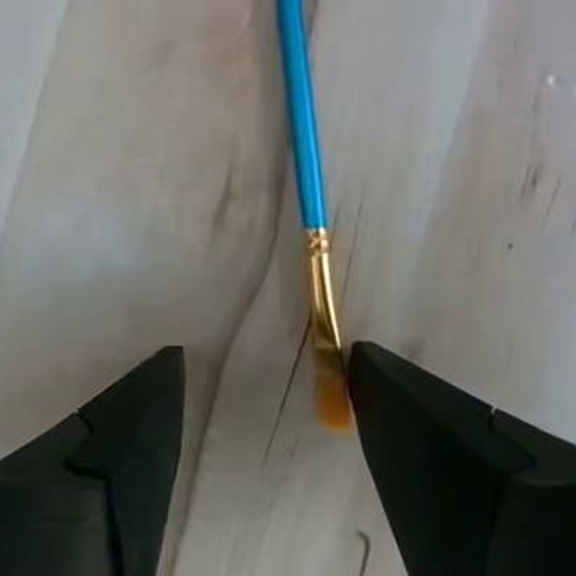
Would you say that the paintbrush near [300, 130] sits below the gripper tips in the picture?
no
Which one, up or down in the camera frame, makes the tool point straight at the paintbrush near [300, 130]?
up
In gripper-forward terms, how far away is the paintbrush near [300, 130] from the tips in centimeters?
about 1.4 centimetres
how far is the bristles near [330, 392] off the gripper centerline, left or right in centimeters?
right by 1.0 centimetres
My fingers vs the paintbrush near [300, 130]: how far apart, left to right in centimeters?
right by 0.4 centimetres
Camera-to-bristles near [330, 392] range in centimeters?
about 10.9 centimetres
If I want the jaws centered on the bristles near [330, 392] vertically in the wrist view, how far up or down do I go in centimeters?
down by 0.4 centimetres
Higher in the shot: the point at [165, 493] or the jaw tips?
the jaw tips
